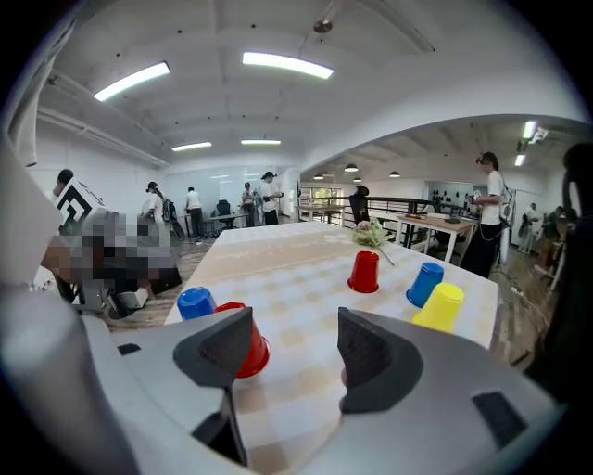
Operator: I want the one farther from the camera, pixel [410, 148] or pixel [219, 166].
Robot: pixel [219, 166]
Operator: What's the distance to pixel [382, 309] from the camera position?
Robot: roughly 22 cm
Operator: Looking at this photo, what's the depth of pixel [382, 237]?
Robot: roughly 54 cm
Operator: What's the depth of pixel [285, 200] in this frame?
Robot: roughly 501 cm
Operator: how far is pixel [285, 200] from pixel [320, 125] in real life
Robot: roughly 272 cm
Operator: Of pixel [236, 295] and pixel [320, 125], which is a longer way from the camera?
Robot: pixel [320, 125]
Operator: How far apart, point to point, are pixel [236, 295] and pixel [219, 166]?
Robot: roughly 522 cm
